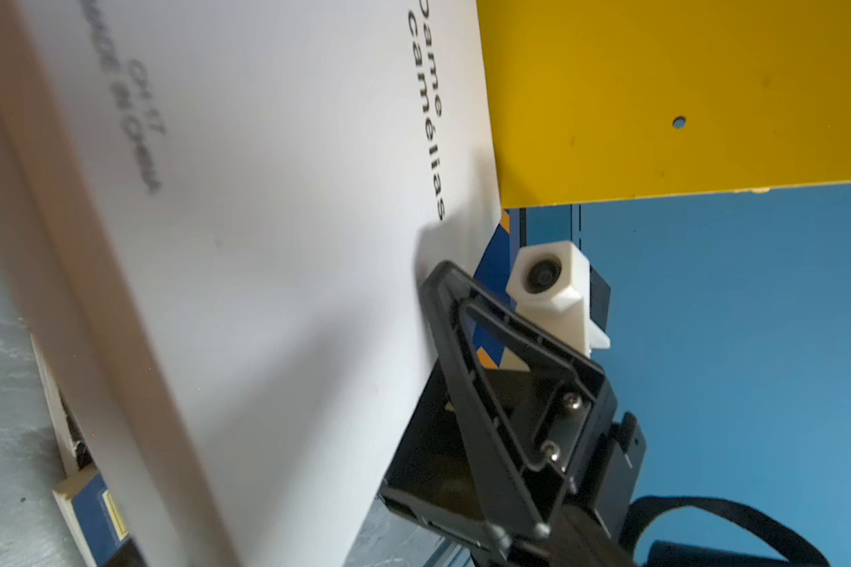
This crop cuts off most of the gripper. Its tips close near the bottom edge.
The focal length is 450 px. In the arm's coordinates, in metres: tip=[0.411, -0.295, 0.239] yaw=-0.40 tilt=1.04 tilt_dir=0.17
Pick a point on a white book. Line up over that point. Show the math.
White book: pixel (195, 68)
Going straight down, the gripper lands at: (336, 527)
Error right in the picture: about -0.036 m
Error up in the picture: about 0.080 m
Picture right, in the arm's axes = (cos(yaw), sin(yaw)) = (cos(-0.40), sin(-0.40)) = (0.921, -0.389)
Picture up, in the arm's axes = (-sin(yaw), cos(yaw)) = (0.389, 0.921)
Move = error right * picture right + error up * picture up = -0.036 * (0.921, -0.389) + 0.080 * (0.389, 0.921) = (-0.002, 0.088) m
New position = tip + move = (0.411, -0.295) + (-0.002, 0.088) = (0.409, -0.207) m
Length of the move = sqrt((-0.002)^2 + 0.088^2) = 0.088 m
Lined up before moving (within 0.02 m)? 0.088 >= 0.02, so no
